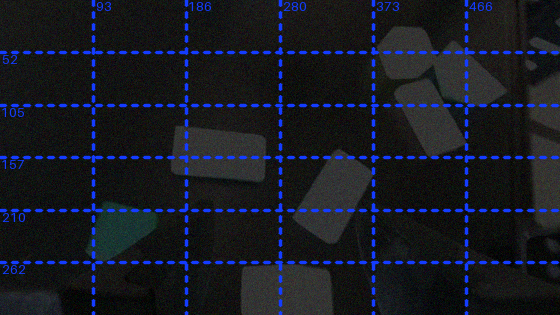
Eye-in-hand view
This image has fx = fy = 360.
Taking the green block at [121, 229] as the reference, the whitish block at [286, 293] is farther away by 36 millimeters.
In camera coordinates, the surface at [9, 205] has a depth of 202 millimeters.
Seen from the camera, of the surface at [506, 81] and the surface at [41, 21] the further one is the surface at [506, 81].
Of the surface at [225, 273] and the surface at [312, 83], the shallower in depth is the surface at [225, 273].
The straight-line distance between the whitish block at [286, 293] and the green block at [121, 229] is 108 millimeters.
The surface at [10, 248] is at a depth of 194 millimeters.
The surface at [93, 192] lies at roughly 218 millimeters from the camera.
